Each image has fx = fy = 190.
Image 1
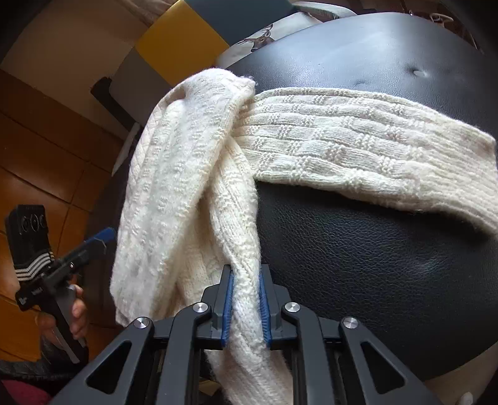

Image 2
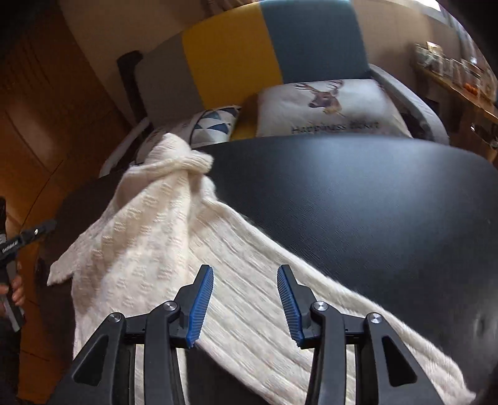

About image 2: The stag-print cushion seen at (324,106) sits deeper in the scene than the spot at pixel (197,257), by 303 mm.
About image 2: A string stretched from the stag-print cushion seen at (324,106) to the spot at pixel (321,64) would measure 262 mm.
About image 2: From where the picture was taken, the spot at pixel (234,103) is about 772 mm away.
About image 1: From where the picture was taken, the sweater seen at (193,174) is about 152 mm away.
